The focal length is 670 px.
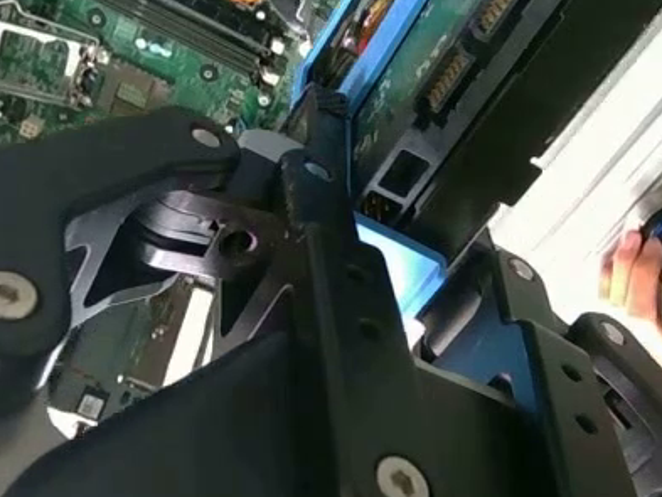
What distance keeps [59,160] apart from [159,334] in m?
0.390

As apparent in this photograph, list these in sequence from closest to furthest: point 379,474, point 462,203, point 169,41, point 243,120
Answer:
point 379,474 < point 462,203 < point 169,41 < point 243,120

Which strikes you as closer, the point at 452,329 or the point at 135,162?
the point at 135,162

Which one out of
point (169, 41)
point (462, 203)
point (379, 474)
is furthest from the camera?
point (169, 41)

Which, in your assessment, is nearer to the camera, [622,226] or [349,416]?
[349,416]

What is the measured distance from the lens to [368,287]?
90 millimetres

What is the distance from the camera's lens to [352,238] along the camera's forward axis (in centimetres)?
10.1

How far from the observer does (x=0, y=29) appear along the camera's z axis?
0.383m

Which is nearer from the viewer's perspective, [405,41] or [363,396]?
[363,396]

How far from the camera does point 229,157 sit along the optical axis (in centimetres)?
11.1

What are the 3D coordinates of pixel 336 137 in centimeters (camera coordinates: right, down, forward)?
(0.1, -2.3, 13.8)

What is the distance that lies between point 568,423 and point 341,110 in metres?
0.087

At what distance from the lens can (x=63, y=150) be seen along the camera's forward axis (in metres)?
0.090

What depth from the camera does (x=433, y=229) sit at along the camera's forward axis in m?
0.129

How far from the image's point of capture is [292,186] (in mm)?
114

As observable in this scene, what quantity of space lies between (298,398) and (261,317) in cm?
2.4

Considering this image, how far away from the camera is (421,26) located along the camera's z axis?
5.18 inches

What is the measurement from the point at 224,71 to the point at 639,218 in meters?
0.310

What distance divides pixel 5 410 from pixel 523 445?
60mm

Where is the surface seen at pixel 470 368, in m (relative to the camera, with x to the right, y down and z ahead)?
(0.023, 0.020, 0.113)

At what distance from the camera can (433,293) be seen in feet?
0.444

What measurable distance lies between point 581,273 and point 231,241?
0.463m

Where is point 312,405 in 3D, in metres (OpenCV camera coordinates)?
(-0.002, 0.017, 0.073)
